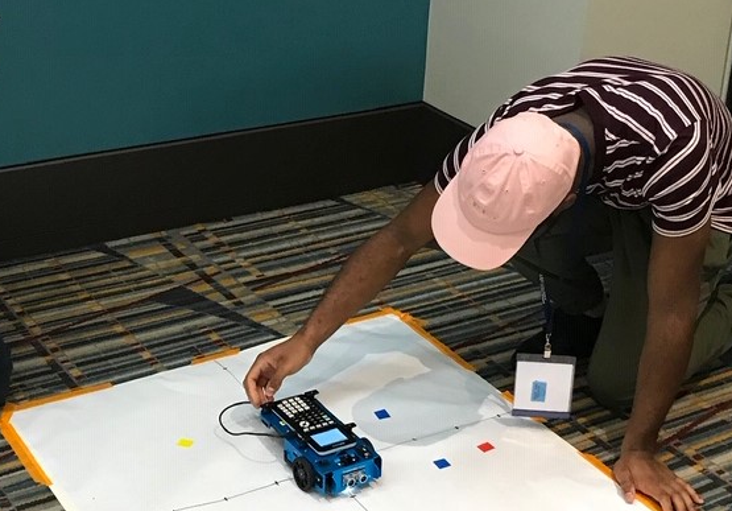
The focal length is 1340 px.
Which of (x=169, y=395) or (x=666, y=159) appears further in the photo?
(x=169, y=395)

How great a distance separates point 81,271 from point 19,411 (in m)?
0.63

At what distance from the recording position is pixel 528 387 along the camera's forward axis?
8.31 feet

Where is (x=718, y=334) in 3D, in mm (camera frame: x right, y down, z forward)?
(712, 162, 2757)

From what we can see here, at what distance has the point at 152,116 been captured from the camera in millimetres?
3257

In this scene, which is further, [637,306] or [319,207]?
[319,207]

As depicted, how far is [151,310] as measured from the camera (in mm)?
2988

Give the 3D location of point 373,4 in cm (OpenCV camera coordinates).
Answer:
(2, -64, 347)

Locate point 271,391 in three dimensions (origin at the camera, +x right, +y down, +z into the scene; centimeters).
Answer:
(-17, 25, 243)

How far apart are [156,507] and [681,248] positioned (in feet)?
3.26

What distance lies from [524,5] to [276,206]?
82 centimetres

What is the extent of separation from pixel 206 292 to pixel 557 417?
891 mm

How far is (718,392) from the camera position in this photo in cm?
280

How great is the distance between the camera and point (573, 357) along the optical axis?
2742 millimetres

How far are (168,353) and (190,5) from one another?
34.7 inches

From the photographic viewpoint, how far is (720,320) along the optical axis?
2767 millimetres

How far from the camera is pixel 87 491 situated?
7.67ft

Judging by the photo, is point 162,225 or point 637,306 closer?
point 637,306

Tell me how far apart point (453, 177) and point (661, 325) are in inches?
17.4

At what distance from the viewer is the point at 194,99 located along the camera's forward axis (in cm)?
330

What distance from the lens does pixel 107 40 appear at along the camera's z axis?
3104 mm

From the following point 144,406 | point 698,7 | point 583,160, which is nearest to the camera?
point 583,160

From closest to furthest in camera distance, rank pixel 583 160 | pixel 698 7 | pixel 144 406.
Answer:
pixel 583 160, pixel 144 406, pixel 698 7
